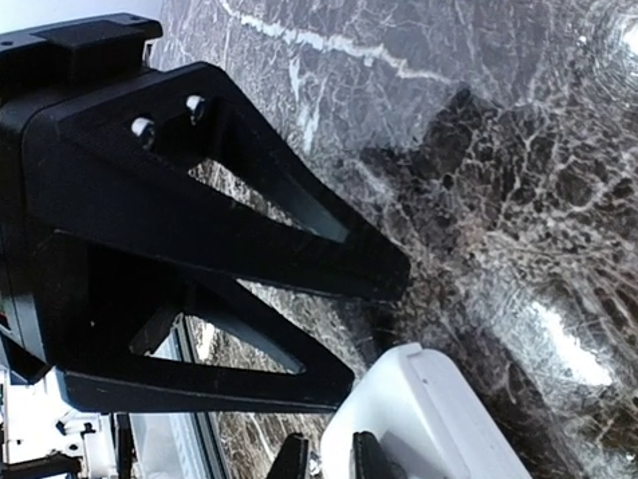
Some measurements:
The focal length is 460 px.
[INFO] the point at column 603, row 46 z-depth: 7 cm.
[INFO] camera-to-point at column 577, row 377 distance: 7 cm.
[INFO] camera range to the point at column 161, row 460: 45 cm.
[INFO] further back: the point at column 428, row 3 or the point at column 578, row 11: The point at column 428, row 3.
